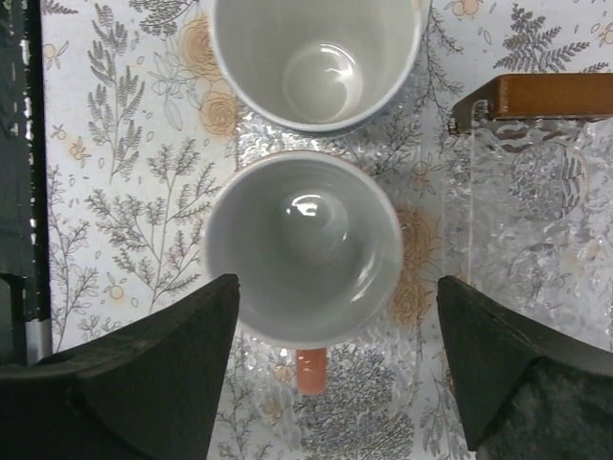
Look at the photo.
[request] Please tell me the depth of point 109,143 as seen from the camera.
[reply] 28.2 cm
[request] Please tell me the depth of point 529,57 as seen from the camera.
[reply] 25.4 cm
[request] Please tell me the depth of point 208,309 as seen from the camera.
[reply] 11.9 cm
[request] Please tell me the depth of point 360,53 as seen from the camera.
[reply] 24.4 cm
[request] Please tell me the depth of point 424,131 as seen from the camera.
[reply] 26.5 cm
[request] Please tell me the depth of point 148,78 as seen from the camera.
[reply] 27.6 cm
